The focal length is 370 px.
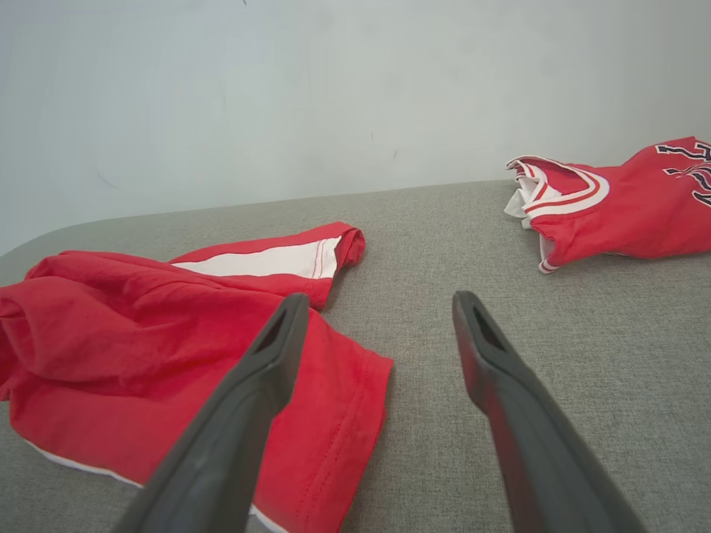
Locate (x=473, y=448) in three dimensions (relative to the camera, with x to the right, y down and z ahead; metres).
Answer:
(0.056, 0.087, 0.169)

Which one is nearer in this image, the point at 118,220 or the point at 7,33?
the point at 118,220

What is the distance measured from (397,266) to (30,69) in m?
0.741

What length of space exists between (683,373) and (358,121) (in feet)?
1.651

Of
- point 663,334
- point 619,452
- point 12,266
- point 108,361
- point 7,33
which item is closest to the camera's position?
point 619,452

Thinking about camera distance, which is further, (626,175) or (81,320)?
(626,175)

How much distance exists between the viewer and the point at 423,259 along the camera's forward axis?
0.289 metres

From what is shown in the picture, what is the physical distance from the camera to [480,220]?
0.324 meters

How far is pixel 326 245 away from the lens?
0.275 m

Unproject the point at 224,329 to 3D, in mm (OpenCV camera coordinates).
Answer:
(-84, 40, 245)

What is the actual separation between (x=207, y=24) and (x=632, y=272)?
2.000ft

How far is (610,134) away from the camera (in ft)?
1.592

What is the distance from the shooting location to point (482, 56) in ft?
1.551

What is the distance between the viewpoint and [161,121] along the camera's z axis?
62.3 cm

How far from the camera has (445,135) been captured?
1.768 feet

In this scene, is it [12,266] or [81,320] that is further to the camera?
[12,266]

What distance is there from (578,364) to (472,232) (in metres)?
0.147

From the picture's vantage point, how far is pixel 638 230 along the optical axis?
0.738ft

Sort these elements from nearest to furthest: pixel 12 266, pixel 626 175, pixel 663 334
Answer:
1. pixel 663 334
2. pixel 626 175
3. pixel 12 266

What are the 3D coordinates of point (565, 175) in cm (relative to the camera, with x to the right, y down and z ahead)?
(19.4, -8.4, 31.8)

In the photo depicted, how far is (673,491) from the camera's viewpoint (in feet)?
0.441

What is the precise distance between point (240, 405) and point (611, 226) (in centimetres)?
25.9
